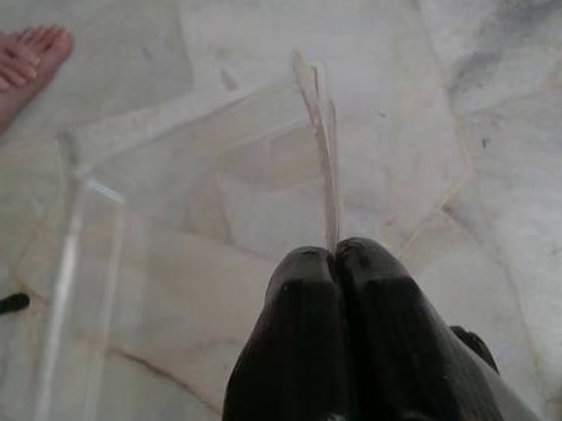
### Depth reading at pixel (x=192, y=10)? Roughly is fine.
75 centimeters

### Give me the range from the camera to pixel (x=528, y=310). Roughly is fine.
61 centimeters

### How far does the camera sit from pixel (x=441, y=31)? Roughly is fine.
68 centimeters

